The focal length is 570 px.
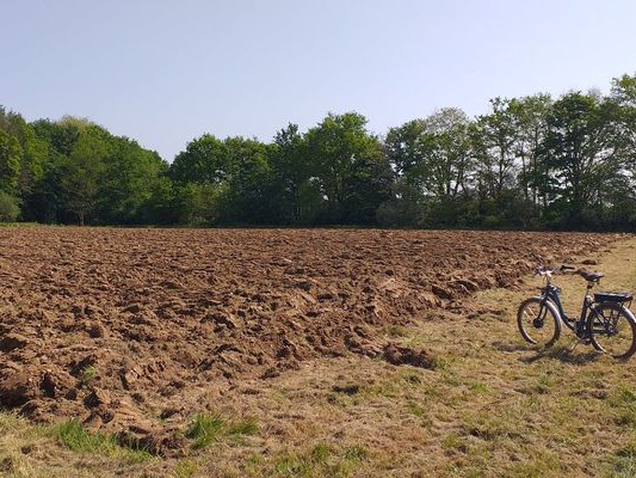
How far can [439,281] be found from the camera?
15.4 metres

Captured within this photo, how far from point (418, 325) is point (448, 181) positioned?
2173 inches

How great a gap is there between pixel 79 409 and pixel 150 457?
1562mm

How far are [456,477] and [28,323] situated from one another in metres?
7.78

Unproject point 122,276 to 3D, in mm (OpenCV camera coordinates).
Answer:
(-5494, 1055, 15882)

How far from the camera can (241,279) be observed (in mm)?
15587

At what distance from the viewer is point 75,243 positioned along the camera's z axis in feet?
99.3

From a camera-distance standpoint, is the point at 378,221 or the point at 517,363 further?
the point at 378,221

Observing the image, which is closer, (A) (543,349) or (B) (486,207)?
(A) (543,349)

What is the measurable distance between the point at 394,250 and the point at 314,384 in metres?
18.5

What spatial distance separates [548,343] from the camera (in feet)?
30.3

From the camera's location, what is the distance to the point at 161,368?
7697mm

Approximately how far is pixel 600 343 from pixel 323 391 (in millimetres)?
5006

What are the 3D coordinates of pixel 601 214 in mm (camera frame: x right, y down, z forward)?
(25929, -2235, 51768)

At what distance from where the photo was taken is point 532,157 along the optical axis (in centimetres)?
6004

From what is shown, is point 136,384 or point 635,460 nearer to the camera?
point 635,460

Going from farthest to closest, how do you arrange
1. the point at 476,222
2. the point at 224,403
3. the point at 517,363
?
the point at 476,222, the point at 517,363, the point at 224,403

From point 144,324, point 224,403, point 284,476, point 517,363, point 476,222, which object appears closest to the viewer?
point 284,476

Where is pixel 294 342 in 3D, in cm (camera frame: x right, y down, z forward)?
(-38, 166, 913)

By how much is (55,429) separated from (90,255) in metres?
18.4

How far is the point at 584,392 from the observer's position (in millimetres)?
6956

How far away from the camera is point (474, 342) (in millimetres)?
9649

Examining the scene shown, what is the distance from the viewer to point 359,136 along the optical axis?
232 ft
